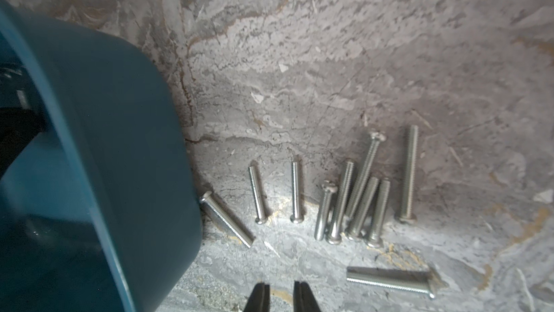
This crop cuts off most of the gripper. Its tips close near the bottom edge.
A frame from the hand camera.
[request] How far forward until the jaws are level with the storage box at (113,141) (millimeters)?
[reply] The along-axis distance from the fingertips to the storage box at (113,141) works out to 23 millimeters.
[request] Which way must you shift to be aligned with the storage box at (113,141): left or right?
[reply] The lateral correction needed for the storage box at (113,141) is to the left.
